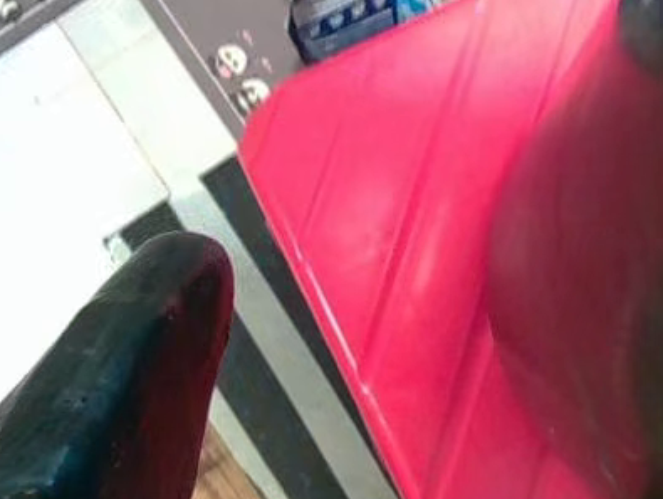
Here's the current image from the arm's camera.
Prompt: I want the depth gap: how far behind pixel 527,483 is pixel 118,91? I need it in centimetres. Digits only.
Response: 54.4

Prompt: Can you tell how far the red plastic tray at 425,262 is from the camera? I need it in centimetres. Digits only.
Response: 33.7

Prompt: At what distance from the camera does pixel 479,454 appear? I need it in centimetres. Digits only.
Response: 32.8

Prompt: Distance of pixel 495,113 from camera < 20 cm? True or false?
Response: False.

Prompt: Looking at this photo, what's the depth of pixel 249,326? I need it in centimetres. Digits only.
Response: 77.2

Prompt: Pick the farther one: pixel 410,9 or pixel 467,145.
Response: pixel 410,9

